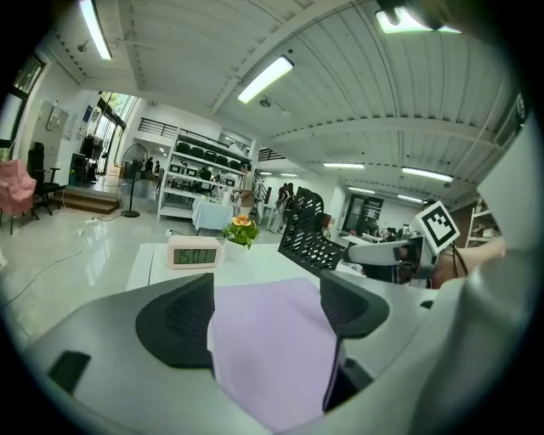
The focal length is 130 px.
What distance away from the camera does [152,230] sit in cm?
170.7

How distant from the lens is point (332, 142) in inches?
114.40

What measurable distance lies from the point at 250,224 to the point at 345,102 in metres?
2.54

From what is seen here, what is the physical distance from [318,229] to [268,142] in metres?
3.90

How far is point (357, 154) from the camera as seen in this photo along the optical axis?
9.789 feet

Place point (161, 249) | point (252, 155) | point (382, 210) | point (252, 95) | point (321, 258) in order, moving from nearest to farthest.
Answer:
point (161, 249) → point (321, 258) → point (252, 95) → point (252, 155) → point (382, 210)

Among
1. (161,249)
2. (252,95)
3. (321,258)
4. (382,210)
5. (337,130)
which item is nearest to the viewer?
(161,249)

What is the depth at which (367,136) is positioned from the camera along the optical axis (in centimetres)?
211.1

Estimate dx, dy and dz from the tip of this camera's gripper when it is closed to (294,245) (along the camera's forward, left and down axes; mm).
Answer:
(410, -96, 83)

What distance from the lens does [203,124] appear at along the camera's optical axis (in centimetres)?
587.4

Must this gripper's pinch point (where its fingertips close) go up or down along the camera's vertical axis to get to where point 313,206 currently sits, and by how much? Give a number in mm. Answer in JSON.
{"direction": "up", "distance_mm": 79}

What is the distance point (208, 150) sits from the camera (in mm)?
2720

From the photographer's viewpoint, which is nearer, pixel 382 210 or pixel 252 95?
pixel 252 95

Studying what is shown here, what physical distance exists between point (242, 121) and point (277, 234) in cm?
337.1

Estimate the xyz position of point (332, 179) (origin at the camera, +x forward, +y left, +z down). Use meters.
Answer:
(4.635, -2.467, -1.291)

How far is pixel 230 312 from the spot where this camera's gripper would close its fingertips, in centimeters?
15.0

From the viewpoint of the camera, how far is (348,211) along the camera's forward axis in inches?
212.52

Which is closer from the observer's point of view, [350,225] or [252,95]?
[252,95]

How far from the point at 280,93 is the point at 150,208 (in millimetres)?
3818

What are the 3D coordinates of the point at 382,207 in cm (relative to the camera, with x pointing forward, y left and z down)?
(440.9, -481.9, -20.7)

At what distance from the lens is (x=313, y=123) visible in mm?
2439

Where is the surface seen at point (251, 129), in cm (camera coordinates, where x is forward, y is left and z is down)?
(327.8, 52.8, -238.4)

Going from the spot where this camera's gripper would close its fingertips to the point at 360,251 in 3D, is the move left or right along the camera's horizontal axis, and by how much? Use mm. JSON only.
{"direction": "right", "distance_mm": 134}

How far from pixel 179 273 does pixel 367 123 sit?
2954 millimetres

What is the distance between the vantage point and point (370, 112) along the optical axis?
1.49 meters

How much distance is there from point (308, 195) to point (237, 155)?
2.91 m

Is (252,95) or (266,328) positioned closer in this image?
(266,328)
